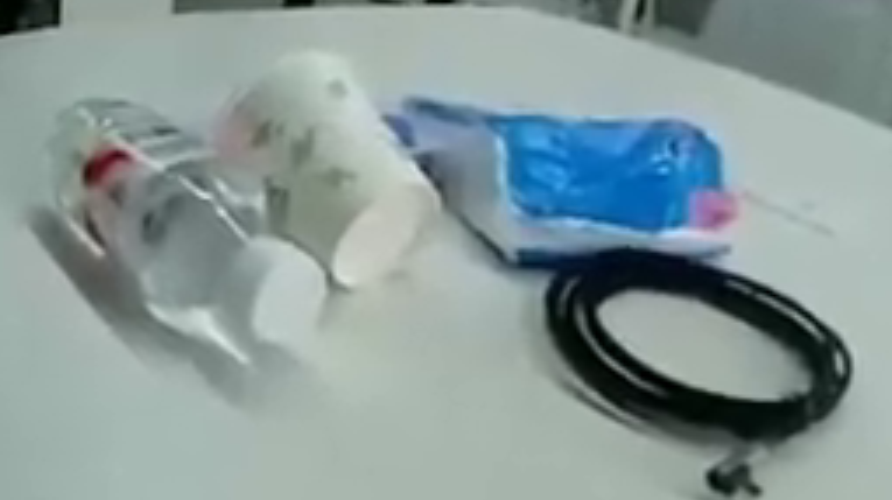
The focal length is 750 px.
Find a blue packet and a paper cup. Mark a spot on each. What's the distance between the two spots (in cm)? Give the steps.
Blue packet: at (585, 176), depth ~ 36.2 cm
Paper cup: at (334, 166), depth ~ 27.7 cm
Gap across the image ~ 10.9 cm
Depth gap = 36.2 - 27.7 = 8.5 cm
Total distance = sqrt(gap across the image**2 + depth gap**2) = sqrt(10.9**2 + 8.5**2) = 13.8 cm
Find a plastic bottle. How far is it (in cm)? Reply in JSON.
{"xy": [162, 229], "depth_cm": 25.0}
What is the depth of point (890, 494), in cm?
24.2
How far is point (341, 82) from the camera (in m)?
0.299
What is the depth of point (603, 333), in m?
0.282
